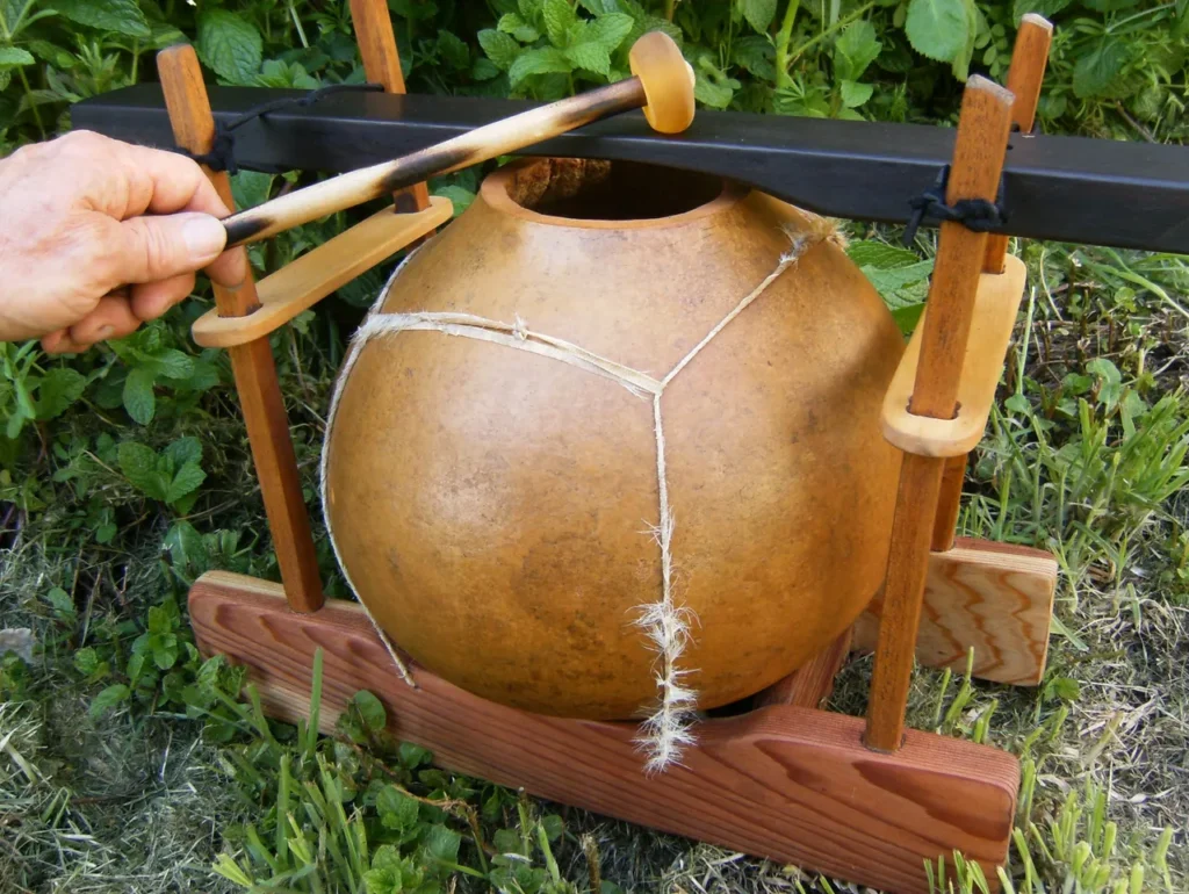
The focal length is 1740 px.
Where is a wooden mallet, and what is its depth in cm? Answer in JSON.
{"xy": [491, 142], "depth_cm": 79.5}
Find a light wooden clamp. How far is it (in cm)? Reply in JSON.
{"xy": [321, 272], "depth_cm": 90.9}
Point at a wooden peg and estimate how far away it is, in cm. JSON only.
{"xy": [937, 403], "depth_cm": 76.1}
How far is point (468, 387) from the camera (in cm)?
79.1
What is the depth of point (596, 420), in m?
0.773
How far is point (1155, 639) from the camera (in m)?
1.071
